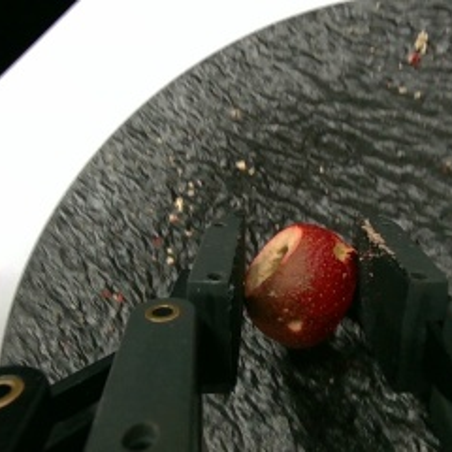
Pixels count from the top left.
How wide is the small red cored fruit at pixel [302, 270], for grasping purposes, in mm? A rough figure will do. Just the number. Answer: 23
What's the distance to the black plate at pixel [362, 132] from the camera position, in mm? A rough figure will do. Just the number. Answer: 142
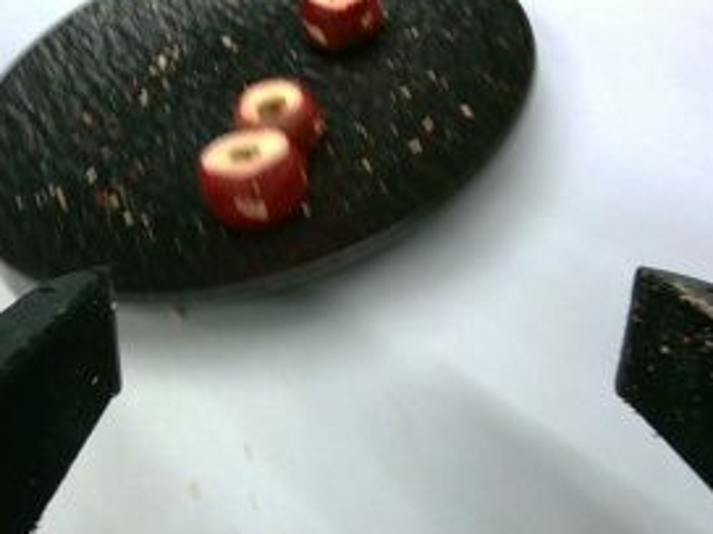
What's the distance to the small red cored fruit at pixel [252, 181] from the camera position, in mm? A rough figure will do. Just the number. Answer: 157
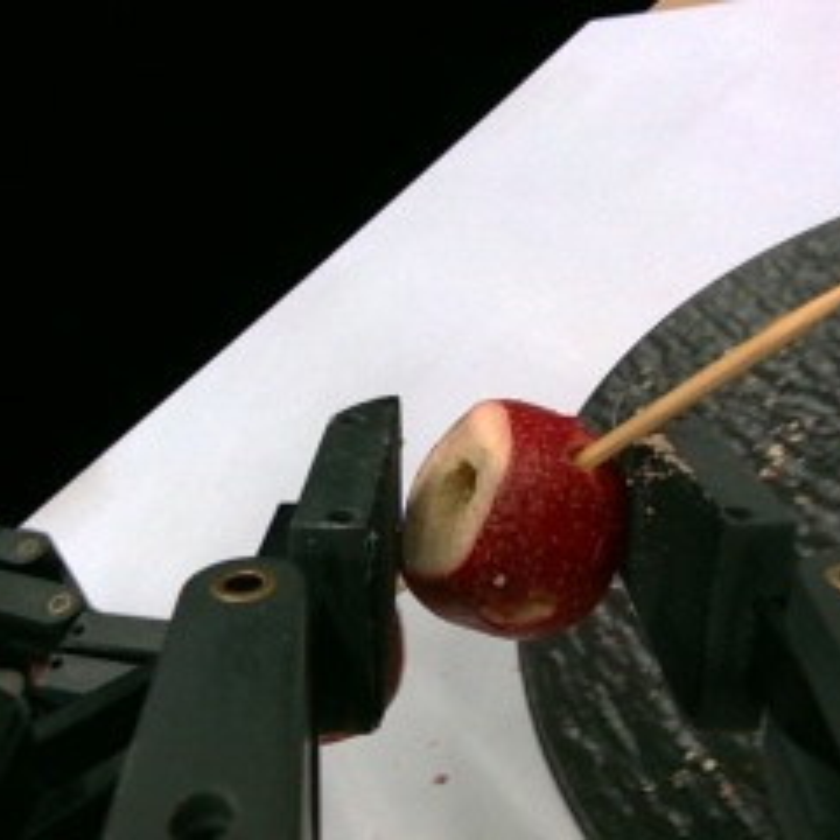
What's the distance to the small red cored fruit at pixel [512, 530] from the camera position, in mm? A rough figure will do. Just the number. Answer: 86
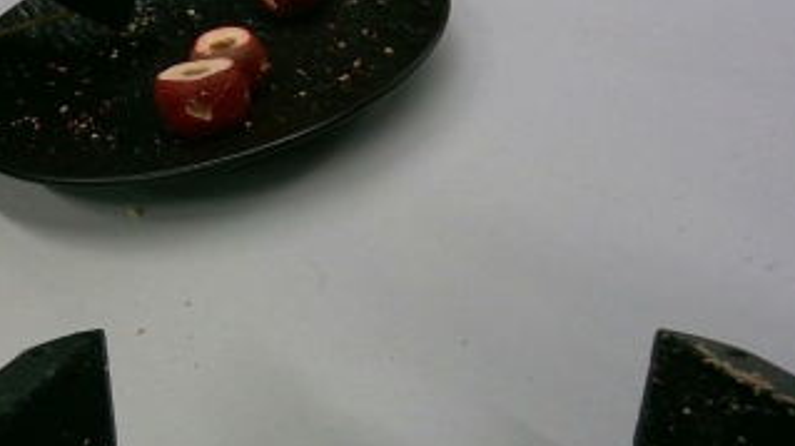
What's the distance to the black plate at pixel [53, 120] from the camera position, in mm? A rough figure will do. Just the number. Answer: 208
